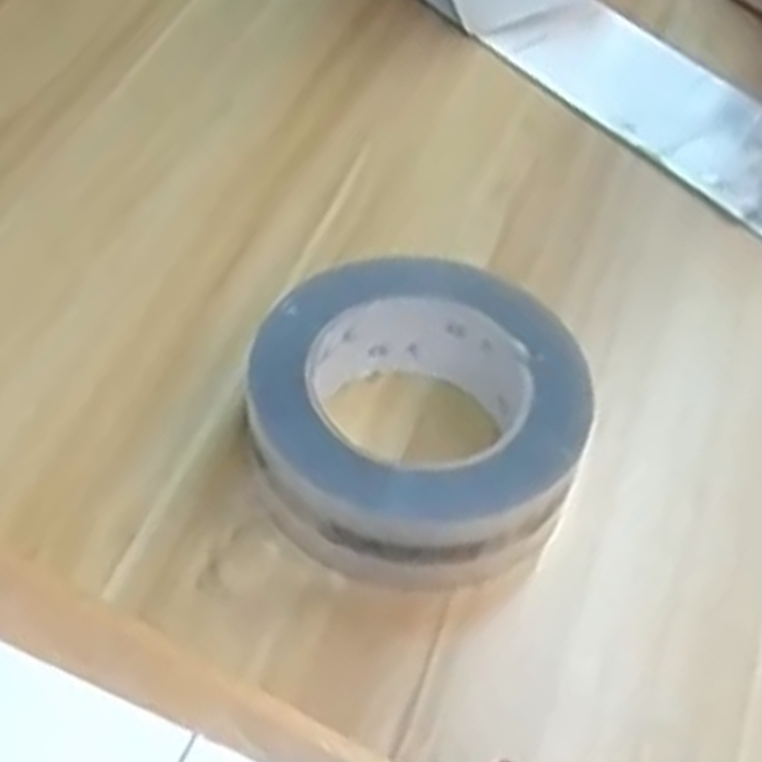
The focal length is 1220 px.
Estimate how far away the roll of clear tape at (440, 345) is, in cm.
44.2
